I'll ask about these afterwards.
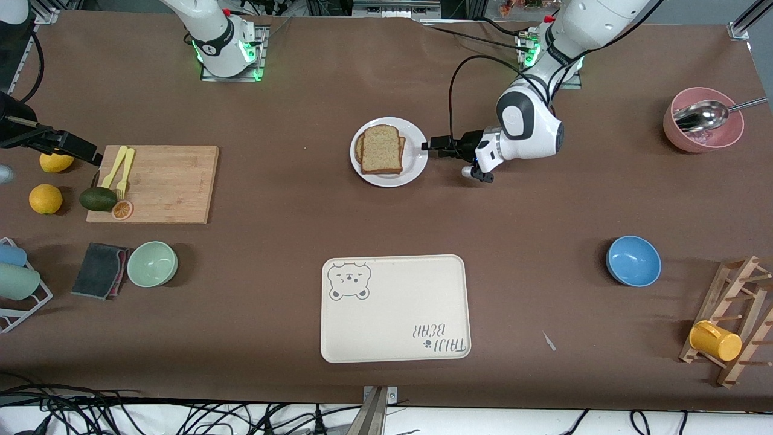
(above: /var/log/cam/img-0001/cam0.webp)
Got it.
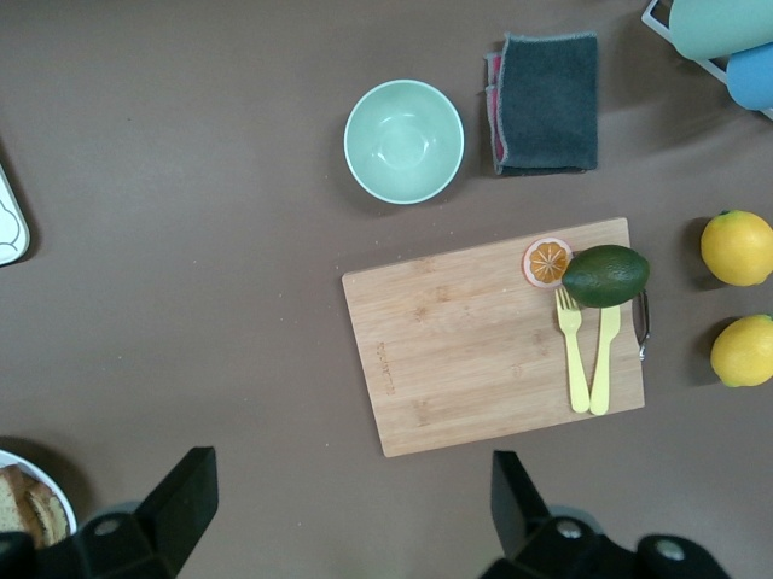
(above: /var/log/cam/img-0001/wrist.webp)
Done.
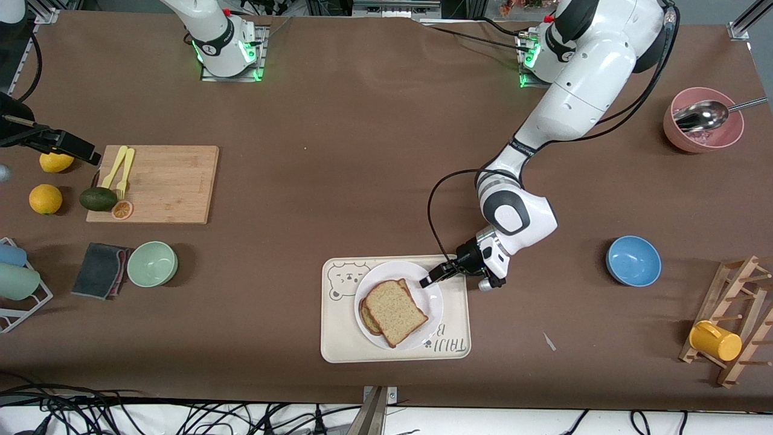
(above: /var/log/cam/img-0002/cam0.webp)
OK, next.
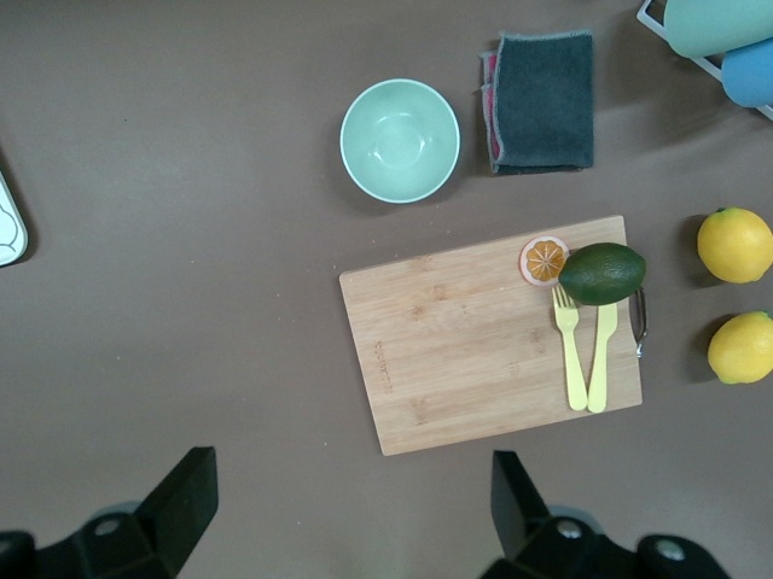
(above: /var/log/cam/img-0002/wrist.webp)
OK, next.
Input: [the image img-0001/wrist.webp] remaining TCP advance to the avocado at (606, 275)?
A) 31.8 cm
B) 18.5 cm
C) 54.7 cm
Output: A)
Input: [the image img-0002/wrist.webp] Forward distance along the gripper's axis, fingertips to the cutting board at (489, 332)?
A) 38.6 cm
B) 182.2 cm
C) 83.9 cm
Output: A)
